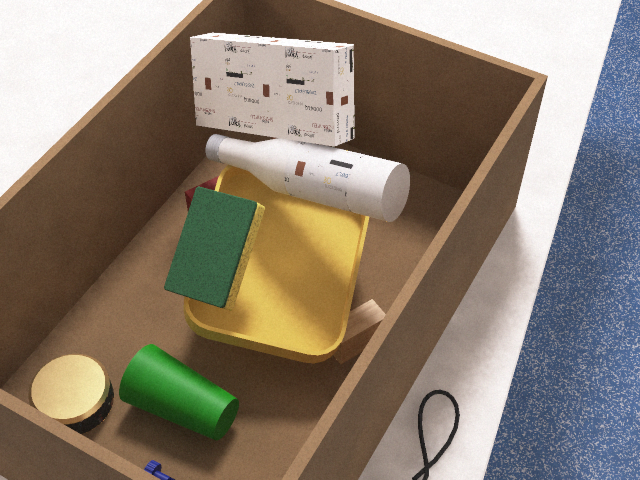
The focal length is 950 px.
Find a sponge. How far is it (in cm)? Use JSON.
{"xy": [214, 247], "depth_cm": 96.0}
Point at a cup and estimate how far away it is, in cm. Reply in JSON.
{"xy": [177, 393], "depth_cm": 96.8}
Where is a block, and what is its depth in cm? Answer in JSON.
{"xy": [359, 330], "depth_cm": 103.4}
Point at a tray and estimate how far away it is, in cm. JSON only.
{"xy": [288, 277], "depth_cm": 104.3}
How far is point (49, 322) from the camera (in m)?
1.07
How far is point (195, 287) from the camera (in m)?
0.96
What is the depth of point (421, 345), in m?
1.00
